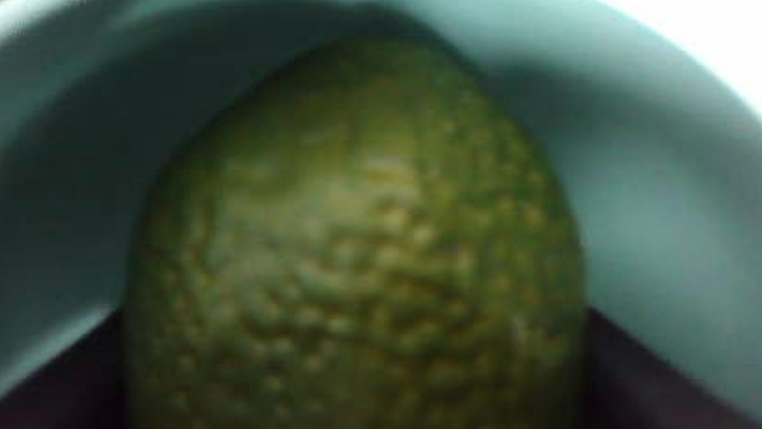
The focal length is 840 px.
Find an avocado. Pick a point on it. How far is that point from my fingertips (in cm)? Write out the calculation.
Where the fingertips would meet: pixel (359, 299), depth ~ 12.3 cm
Avocado: pixel (358, 310), depth ~ 7.9 cm
Ahead = object depth - fingertip depth = 7.9 - 12.3 = -4.4 cm
Right of the fingertips ~ 0.0 cm
Down from the fingertips ~ -1.0 cm
Straight-line distance = sqrt(ahead**2 + right**2 + down**2) = sqrt((-4.4)**2 + 0.0**2 + (-1.0)**2) = 4.5 cm
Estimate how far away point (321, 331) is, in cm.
7.9
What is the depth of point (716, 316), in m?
0.108
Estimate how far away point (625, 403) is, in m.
0.086
